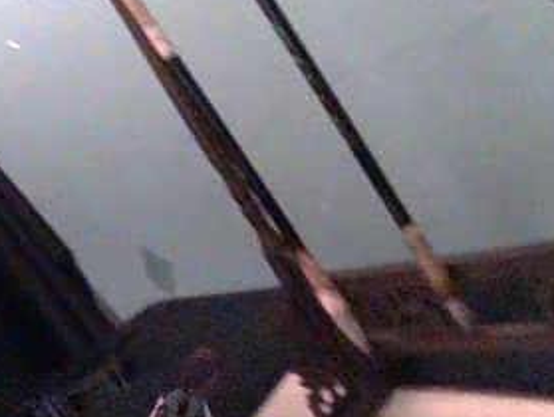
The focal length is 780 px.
From the camera's point of view, is point <503, 392> more than 300 millimeters away? True or false? -> true
From the camera's point of view, is point <177, 124> more than 2000 millimeters away? True or false? -> false
From the camera's point of view, is point <141, 400> more than 530 millimeters away? True or false? -> true
From the camera's point of view, is point <122, 334> more than 400 millimeters away? True or false? -> true
